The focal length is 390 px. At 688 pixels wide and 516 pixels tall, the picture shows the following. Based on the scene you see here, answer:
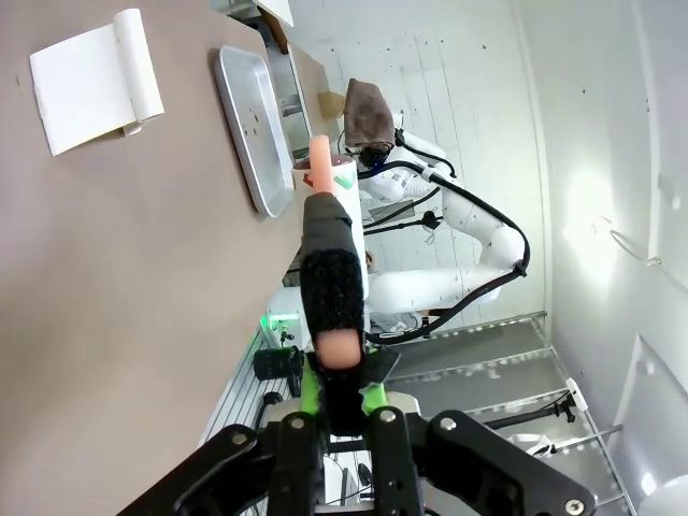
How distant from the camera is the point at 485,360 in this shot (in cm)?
404.1

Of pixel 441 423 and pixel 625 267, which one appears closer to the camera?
pixel 441 423

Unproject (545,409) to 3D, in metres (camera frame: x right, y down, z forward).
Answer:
(0.376, 0.257, 0.663)

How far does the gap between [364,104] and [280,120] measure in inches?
9.96

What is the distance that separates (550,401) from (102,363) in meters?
3.762

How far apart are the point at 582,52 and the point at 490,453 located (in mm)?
3365

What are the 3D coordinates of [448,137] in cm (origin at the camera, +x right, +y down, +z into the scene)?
(96.1, -139.1, 361.4)

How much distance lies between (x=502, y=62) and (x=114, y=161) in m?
3.857

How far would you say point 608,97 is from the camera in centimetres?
220.1

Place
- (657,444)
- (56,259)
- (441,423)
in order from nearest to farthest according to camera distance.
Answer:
1. (441,423)
2. (56,259)
3. (657,444)

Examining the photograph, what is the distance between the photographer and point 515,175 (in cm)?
360.0

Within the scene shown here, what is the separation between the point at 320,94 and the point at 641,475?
13.004ft

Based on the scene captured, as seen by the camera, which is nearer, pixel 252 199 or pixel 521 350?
pixel 252 199

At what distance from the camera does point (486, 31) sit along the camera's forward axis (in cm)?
310.0

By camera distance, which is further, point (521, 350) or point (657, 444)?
point (521, 350)

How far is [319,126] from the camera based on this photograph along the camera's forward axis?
7.609ft

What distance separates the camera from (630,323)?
251.7 centimetres

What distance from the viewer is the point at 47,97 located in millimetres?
237

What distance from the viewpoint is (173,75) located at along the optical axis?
0.476m

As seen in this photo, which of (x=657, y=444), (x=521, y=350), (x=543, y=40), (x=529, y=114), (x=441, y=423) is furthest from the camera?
(x=521, y=350)

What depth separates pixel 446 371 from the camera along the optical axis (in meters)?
4.075

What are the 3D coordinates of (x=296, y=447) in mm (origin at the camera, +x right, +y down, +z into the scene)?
(-15, 45, 96)

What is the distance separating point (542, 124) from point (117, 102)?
392.0cm
